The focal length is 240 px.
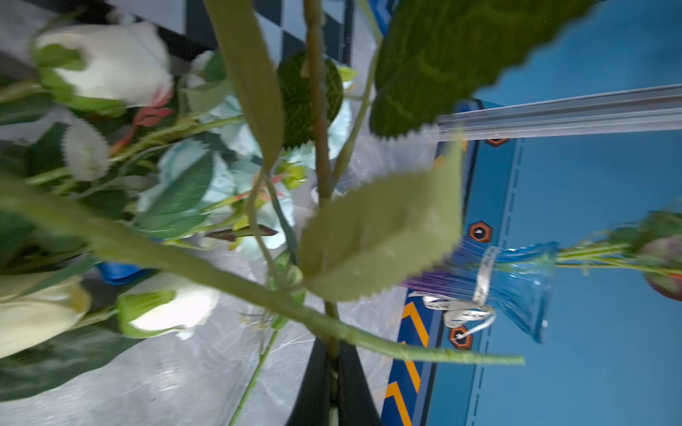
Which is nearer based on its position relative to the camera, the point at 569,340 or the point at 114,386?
the point at 114,386

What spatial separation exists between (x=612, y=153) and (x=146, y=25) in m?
0.62

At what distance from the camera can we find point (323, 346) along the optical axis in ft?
0.27

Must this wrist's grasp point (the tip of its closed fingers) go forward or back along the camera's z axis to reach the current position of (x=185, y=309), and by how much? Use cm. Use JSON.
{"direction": "forward", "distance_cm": 6.2}

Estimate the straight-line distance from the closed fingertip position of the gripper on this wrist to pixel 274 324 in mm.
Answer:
189

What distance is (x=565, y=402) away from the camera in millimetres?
365

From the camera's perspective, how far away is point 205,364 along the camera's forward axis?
0.22 meters

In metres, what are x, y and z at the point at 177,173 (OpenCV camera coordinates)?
(-0.087, -0.018, 0.135)

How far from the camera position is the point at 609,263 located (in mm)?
213

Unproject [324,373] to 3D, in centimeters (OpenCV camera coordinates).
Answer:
(-0.3, 4.6, 7.1)

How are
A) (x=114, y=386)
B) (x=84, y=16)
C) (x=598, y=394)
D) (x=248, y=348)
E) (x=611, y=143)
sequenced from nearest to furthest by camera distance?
(x=84, y=16)
(x=114, y=386)
(x=248, y=348)
(x=598, y=394)
(x=611, y=143)

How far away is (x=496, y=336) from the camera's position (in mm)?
436

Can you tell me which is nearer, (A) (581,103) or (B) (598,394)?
(B) (598,394)

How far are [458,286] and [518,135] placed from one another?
0.36 metres

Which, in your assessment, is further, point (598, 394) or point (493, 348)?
point (493, 348)

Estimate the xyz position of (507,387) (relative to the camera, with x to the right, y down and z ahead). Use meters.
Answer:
(0.300, 0.288, 0.409)

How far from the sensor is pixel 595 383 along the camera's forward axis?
0.35m

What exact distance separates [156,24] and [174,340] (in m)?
0.22

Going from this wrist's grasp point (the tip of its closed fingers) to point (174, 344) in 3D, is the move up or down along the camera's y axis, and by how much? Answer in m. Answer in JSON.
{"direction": "down", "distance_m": 0.058}

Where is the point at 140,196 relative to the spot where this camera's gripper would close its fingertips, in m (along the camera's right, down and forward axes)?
(-0.106, -0.056, 0.035)

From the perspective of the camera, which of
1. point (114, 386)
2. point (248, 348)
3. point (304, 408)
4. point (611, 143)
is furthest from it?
point (611, 143)

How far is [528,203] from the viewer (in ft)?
1.47

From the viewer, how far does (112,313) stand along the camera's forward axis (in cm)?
14.9

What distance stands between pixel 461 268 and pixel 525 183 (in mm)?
301

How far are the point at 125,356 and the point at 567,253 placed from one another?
1.288ft

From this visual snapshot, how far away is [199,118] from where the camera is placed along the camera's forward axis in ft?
0.50

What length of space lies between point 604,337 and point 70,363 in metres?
0.60
